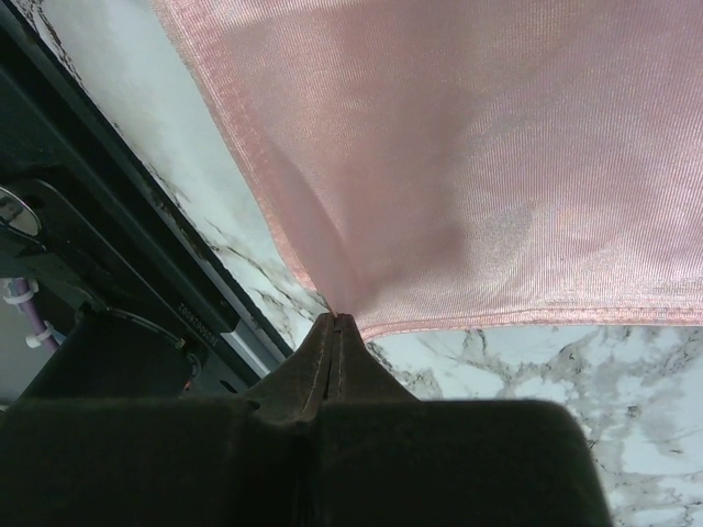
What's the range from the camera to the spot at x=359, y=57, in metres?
Maybe 0.104 m.

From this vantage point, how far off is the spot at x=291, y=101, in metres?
The spot at x=291, y=101 sits about 0.119 m away.

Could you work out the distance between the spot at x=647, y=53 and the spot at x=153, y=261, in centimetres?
The distance is about 19.4 cm.

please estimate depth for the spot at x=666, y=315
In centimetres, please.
The camera is 13.8 cm from the spot at x=666, y=315.

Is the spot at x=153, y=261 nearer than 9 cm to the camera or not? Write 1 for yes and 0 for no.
0

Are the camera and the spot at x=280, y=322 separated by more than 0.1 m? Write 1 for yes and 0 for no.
1

